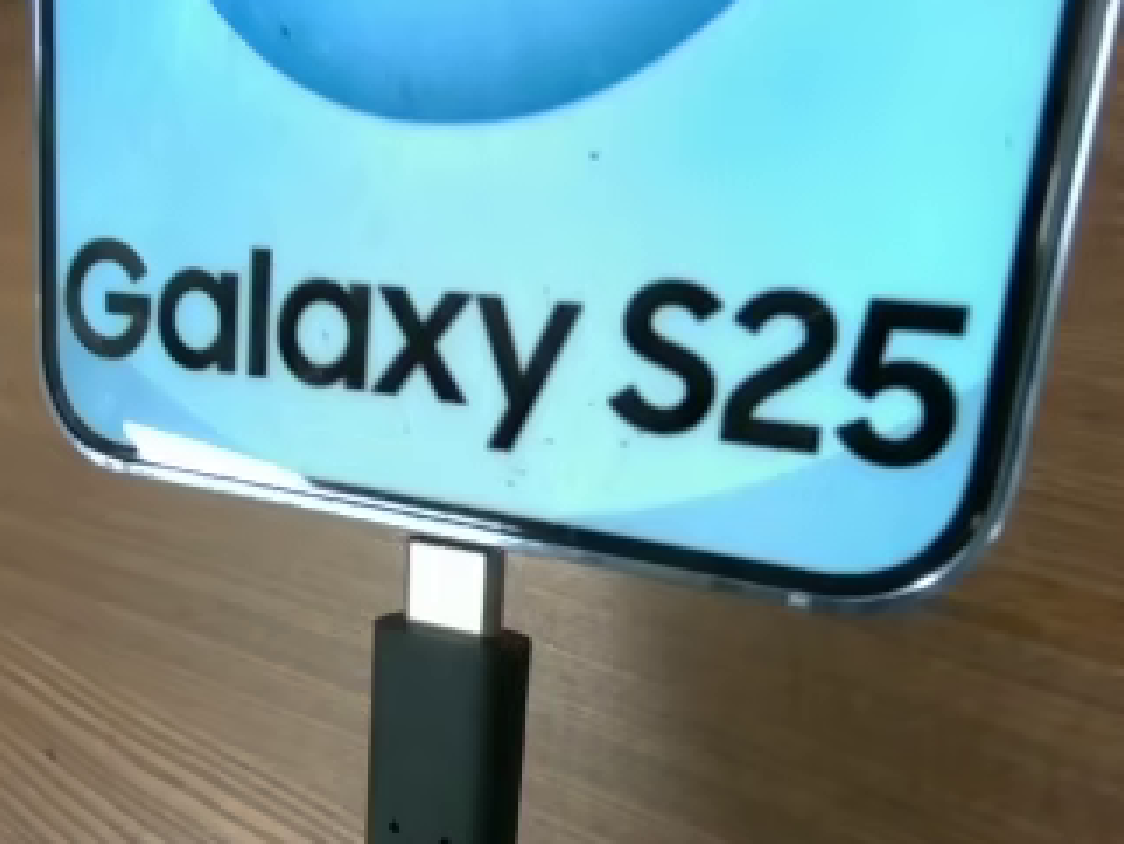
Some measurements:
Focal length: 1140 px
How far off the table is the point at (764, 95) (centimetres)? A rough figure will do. 25 centimetres
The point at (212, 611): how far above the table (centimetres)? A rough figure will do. 0 centimetres
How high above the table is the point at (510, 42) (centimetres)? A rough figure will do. 26 centimetres
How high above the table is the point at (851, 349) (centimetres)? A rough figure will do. 25 centimetres
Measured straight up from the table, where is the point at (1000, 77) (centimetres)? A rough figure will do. 25 centimetres
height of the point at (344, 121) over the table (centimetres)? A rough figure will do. 26 centimetres
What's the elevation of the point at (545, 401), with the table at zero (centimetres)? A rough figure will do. 25 centimetres
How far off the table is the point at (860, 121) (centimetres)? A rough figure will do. 25 centimetres
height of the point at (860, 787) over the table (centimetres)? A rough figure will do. 0 centimetres
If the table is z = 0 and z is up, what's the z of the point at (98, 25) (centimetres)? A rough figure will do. 26 centimetres
